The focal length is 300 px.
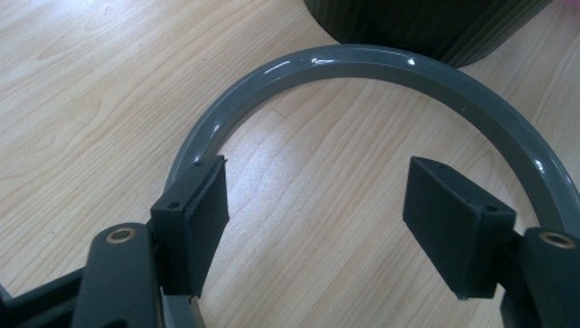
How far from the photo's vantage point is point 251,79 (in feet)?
0.662

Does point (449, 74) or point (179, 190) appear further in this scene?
point (449, 74)

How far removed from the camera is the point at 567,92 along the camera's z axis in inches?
9.25

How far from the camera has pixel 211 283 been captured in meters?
0.170

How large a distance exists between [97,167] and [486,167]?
0.262m

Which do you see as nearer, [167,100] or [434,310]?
[434,310]

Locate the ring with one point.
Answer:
(356, 58)

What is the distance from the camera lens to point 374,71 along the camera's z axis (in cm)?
22.0

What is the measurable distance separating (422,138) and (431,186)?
136mm

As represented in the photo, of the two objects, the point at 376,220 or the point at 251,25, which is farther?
the point at 251,25

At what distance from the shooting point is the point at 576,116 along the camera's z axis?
8.94 inches

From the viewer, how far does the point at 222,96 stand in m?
0.195

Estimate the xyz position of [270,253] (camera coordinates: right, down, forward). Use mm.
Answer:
(-12, 54, 178)

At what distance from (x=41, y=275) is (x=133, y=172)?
2.89 inches

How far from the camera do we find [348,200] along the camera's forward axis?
0.193 metres

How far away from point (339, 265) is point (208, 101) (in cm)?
14.2

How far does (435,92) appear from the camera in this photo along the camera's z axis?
0.219 meters

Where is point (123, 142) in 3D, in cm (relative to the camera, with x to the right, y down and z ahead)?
(-11.1, -1.4, 19.7)
